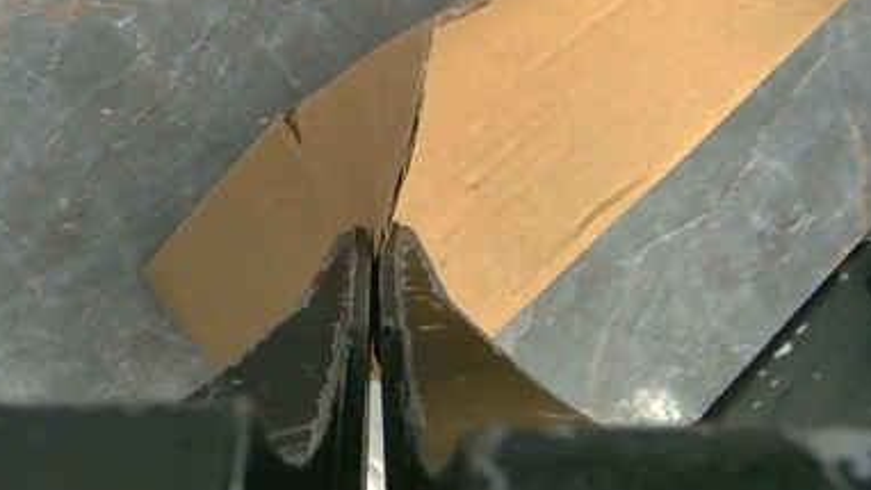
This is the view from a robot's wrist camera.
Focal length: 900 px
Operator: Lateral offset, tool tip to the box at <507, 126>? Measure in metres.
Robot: right: 0.028
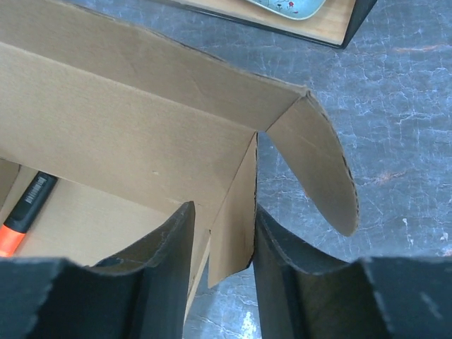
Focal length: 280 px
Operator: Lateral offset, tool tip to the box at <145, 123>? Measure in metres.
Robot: left: 0.044
